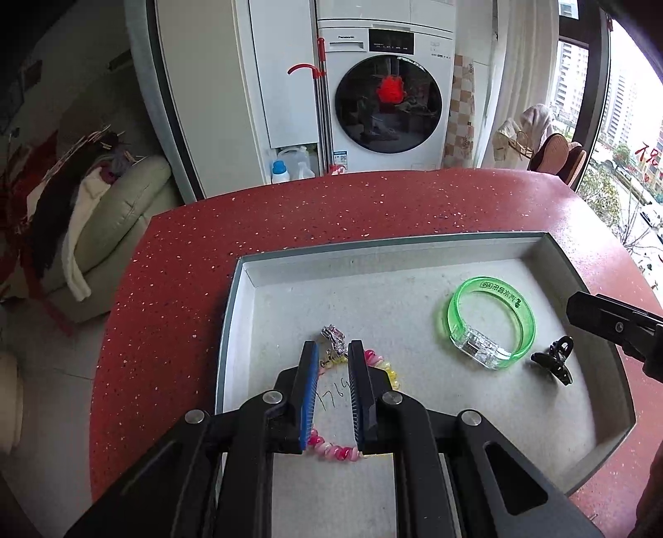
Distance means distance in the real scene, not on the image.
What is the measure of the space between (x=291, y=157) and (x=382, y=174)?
3.075 feet

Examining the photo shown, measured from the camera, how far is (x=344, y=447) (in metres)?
0.125

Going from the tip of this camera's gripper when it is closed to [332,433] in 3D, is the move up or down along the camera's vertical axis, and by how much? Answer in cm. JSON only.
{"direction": "down", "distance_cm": 5.3}

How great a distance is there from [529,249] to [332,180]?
0.251 metres

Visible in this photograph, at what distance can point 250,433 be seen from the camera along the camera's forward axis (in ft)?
0.200

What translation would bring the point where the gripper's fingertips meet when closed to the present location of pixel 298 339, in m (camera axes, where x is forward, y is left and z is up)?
(0.043, 0.025, -0.004)

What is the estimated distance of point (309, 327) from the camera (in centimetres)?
17.9

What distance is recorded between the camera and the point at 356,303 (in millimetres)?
189

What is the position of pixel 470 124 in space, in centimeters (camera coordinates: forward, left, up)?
(100.1, -71.0, 82.6)

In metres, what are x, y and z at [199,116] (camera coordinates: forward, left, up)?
(0.628, 0.448, 0.552)

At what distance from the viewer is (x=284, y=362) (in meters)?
0.164

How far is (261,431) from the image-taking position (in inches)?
2.46

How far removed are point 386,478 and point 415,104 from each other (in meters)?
1.242

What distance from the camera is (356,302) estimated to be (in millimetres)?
190

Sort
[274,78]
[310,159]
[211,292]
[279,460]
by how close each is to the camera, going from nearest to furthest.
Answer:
1. [279,460]
2. [211,292]
3. [274,78]
4. [310,159]

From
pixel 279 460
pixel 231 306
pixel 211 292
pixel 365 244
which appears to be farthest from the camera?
pixel 211 292

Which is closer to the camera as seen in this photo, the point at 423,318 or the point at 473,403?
the point at 473,403

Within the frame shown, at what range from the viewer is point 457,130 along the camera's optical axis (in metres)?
1.034

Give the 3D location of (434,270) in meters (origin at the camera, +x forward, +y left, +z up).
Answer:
(0.204, -0.085, 0.010)

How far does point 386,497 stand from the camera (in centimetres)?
10.4

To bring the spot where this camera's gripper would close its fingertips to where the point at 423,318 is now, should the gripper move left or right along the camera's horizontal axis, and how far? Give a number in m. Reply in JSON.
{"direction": "right", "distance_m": 0.065}

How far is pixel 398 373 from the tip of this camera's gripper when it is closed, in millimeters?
52

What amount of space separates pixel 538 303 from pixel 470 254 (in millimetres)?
81

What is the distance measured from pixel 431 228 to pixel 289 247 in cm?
14.4

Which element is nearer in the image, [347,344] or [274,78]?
[347,344]

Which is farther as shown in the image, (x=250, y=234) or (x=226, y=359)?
(x=250, y=234)
